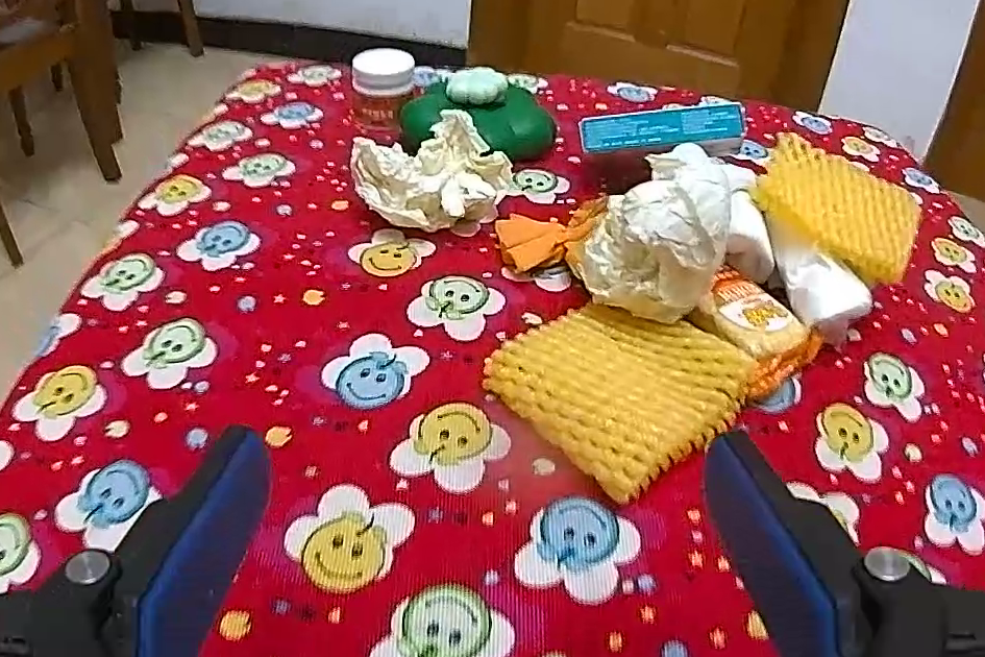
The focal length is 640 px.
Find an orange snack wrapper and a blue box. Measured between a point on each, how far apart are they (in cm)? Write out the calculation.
Orange snack wrapper: pixel (755, 319), depth ≈ 24.5 cm
Blue box: pixel (661, 126), depth ≈ 32.6 cm
Difference in the image plane ≈ 9.7 cm
Depth difference = 32.6 − 24.5 = 8.1 cm
Straight-line distance = √(difference in the image plane² + depth difference²) = √(9.7² + 8.1²) = 12.6 cm
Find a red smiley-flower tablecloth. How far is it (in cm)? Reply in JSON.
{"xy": [395, 616], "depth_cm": 16.5}
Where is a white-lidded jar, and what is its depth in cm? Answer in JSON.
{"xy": [385, 84], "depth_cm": 38.6}
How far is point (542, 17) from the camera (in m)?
1.829
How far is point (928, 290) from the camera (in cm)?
31.0
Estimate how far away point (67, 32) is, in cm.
106.1
